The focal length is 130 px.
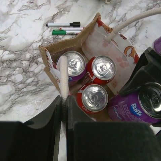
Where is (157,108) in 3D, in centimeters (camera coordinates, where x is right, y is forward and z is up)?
(11.2, 19.7, -4.1)

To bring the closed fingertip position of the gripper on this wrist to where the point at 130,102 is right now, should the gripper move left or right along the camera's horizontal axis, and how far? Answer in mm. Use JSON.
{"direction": "right", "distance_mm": 94}

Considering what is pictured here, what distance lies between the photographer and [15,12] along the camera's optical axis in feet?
1.256

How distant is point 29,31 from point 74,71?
223 millimetres

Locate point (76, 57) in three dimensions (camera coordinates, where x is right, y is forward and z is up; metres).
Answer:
(-0.008, 0.269, 0.048)

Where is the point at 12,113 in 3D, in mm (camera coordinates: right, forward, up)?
(-177, 329, -85)

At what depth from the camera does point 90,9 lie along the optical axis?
434 millimetres

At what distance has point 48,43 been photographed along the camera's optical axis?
0.384 metres

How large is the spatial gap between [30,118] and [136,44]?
0.393 meters

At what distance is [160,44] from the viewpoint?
0.422m

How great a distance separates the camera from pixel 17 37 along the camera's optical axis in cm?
37.0

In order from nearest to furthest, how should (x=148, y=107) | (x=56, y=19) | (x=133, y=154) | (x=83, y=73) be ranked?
(x=133, y=154) → (x=148, y=107) → (x=83, y=73) → (x=56, y=19)

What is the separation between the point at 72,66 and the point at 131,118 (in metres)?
0.143

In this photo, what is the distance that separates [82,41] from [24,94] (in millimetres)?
205

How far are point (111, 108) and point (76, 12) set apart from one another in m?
0.322

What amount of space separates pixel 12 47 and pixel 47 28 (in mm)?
116

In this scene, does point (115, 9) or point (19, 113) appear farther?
point (115, 9)

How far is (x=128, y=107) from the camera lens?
0.693 feet

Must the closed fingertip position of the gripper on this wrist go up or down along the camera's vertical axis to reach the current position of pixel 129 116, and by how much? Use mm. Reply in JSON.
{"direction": "down", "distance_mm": 38}

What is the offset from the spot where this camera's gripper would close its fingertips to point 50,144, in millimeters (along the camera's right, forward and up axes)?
(4, -92, -7)

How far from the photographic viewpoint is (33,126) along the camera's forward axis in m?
0.064

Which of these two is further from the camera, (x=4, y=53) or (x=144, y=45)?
(x=144, y=45)

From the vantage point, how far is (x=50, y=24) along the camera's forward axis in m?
0.389

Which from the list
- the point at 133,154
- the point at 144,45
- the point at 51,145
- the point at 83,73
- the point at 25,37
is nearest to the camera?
the point at 133,154

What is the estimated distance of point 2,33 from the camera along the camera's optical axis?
36.4 centimetres

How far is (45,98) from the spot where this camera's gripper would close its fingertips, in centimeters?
22.1

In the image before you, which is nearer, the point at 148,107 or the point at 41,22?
the point at 148,107
